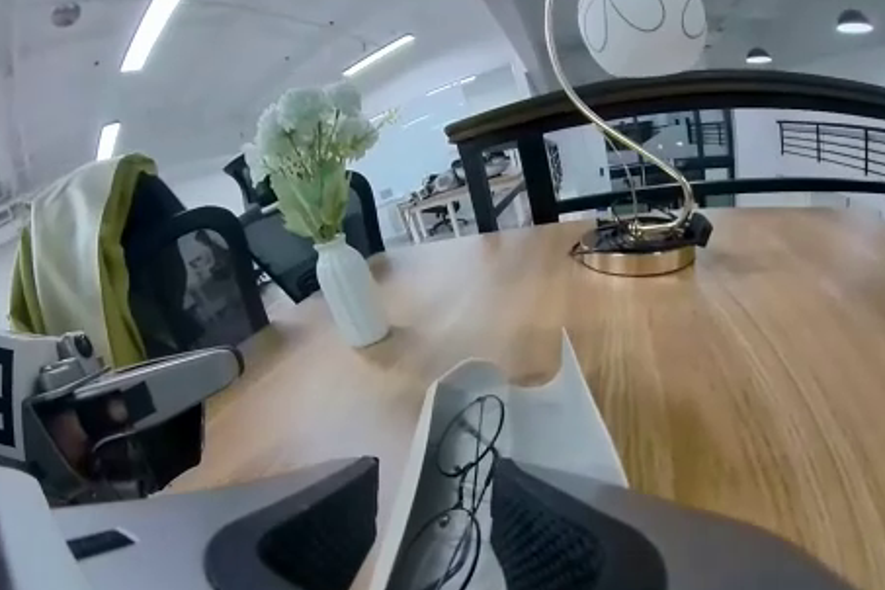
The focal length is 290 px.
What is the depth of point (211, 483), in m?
0.20
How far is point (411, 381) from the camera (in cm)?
25.8
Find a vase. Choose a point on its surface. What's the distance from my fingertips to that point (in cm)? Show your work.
Where the fingertips would meet: at (420, 452), depth ≈ 10.7 cm
Vase: at (346, 278), depth ≈ 30.8 cm
Forward = object depth - fingertip depth = 30.8 - 10.7 = 20.1 cm
Right of the fingertips ≈ -9.3 cm
Down from the fingertips ≈ -9.3 cm
Total distance = √(forward² + right² + down²) = √(20.1² + (-9.3)² + (-9.3)²) = 24.0 cm
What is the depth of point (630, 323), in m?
0.24
